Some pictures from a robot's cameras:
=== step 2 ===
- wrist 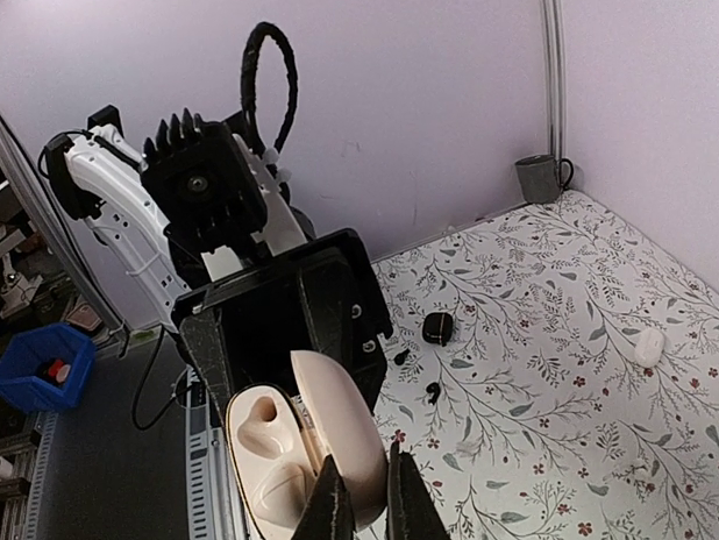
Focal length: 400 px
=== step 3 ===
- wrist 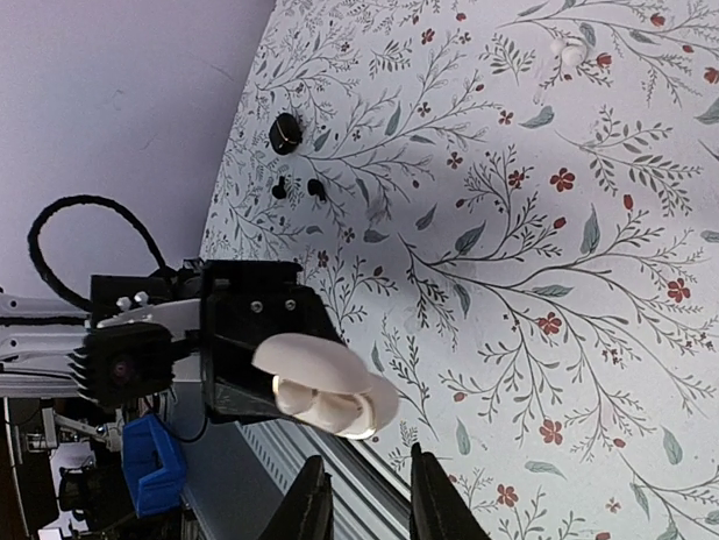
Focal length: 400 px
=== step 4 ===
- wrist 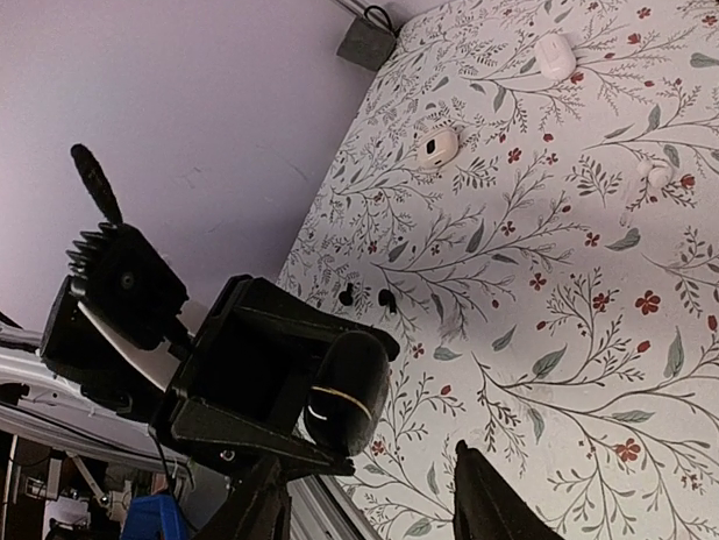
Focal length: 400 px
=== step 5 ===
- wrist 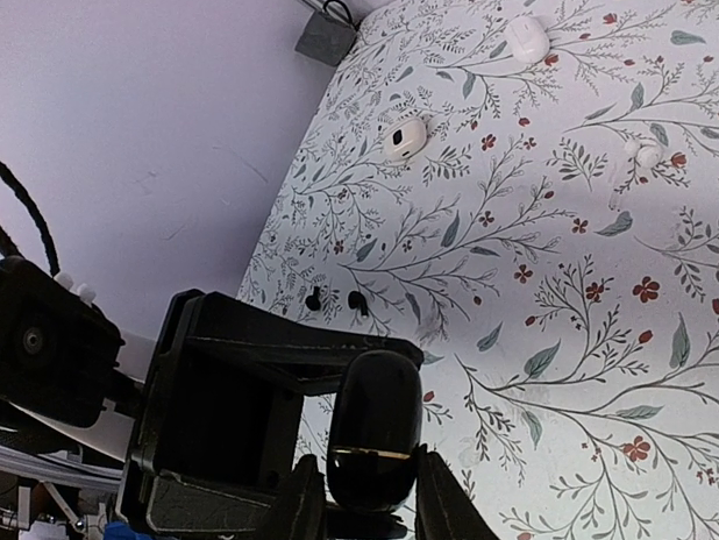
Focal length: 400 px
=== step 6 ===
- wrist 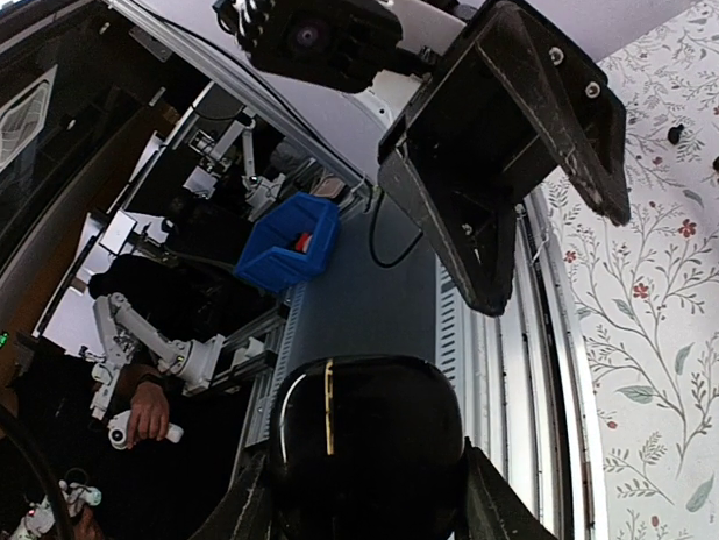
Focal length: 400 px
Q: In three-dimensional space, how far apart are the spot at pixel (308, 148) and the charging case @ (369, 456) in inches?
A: Approximately 28.6 inches.
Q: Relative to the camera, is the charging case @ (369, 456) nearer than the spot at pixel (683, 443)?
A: yep
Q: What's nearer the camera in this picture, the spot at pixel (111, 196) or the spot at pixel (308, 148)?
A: The spot at pixel (308, 148), I think.
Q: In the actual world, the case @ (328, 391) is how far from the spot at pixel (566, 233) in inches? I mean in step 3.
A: Looks like 7.4 inches.
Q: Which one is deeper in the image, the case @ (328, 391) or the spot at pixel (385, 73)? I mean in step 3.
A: The spot at pixel (385, 73) is farther.
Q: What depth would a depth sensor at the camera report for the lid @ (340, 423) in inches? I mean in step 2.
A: Roughly 3.6 inches from the viewpoint.
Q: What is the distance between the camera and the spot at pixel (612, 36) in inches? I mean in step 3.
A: Roughly 8.0 inches.
